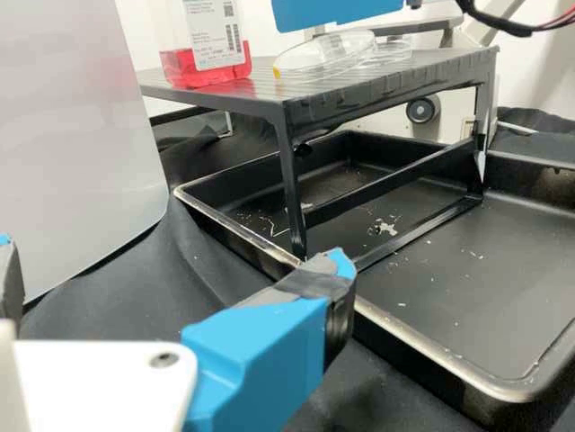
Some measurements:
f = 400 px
depth of the surface at (131,115): 41.3 centimetres.
depth reading for the surface at (423,209): 44.1 centimetres.
3D dist the surface at (423,209) to the surface at (131,115): 32.3 centimetres.
sensor-to-surface at (429,270) distance: 34.2 centimetres.
more distant: the surface at (482,337) or the surface at (94,150): The surface at (94,150).
depth of the surface at (147,169): 44.1 centimetres.
